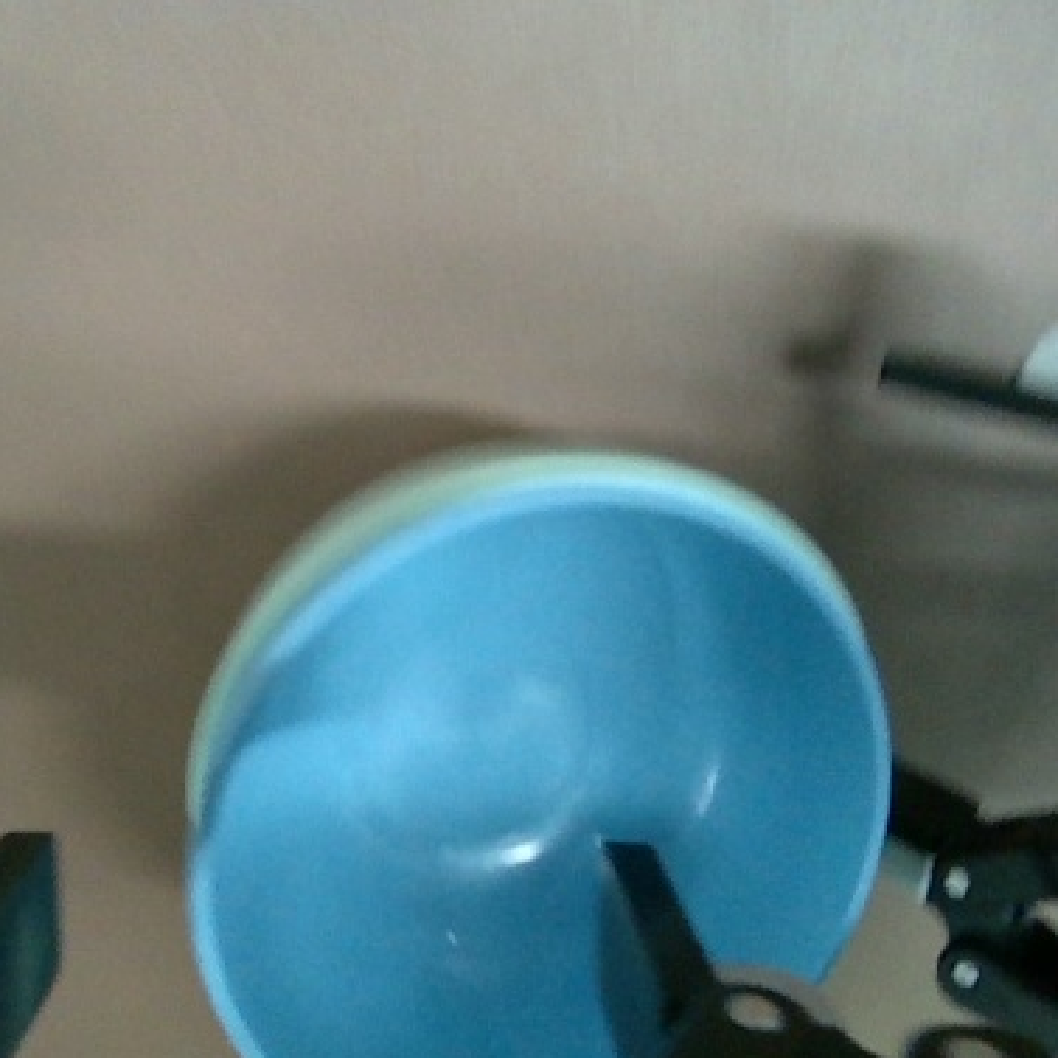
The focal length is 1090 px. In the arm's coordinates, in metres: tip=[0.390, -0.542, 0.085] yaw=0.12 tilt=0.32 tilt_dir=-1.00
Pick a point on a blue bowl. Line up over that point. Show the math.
Blue bowl: at (529, 801)
Where the gripper would land: (303, 725)
Offset right in the image ≈ 0.048 m
Offset up in the image ≈ -0.029 m
Image right, in the arm's axes = (cos(yaw), sin(yaw)) = (cos(0.12), sin(0.12)) = (0.993, 0.120)
Image up, in the arm's axes = (-sin(yaw), cos(yaw)) = (-0.120, 0.993)
Move = offset right × image right + offset up × image up = 0.048 × (0.993, 0.120) + (-0.029) × (-0.120, 0.993) = (0.051, -0.023) m
New position = tip + move = (0.390, -0.542) + (0.051, -0.023) = (0.441, -0.565) m
Length of the move = √(0.051² + (-0.023)²) = 0.056 m
Already lined up (within 0.02 m)? 0.056 ≥ 0.02, so no
